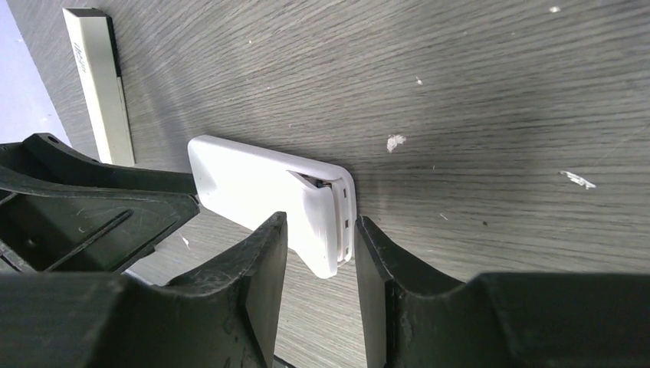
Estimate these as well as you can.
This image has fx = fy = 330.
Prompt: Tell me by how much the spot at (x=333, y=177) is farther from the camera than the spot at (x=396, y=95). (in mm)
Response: about 22 mm

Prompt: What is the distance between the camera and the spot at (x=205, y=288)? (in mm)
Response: about 66 mm

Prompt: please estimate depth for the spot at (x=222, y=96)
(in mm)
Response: about 211 mm

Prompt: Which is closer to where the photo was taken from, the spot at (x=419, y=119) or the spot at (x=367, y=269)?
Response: the spot at (x=367, y=269)

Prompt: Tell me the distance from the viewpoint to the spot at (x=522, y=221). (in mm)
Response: about 119 mm

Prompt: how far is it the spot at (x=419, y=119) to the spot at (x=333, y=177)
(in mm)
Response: about 47 mm

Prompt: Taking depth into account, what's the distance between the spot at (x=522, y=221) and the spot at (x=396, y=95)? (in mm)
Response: about 67 mm

